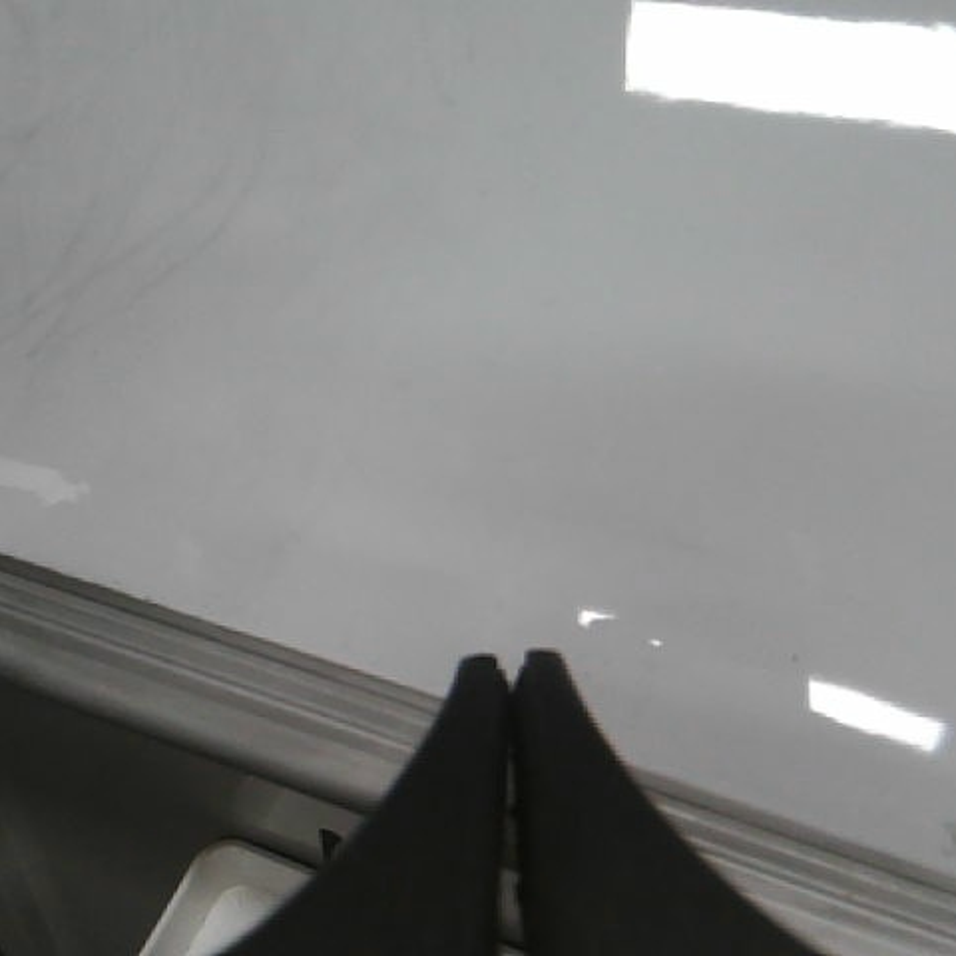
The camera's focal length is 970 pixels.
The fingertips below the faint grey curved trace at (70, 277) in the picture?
yes
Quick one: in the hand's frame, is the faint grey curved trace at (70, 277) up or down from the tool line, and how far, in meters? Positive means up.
0.037
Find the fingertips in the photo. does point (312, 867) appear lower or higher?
lower
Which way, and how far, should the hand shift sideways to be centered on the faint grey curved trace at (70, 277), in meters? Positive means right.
-0.084
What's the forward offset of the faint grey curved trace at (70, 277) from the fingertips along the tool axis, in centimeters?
8.9
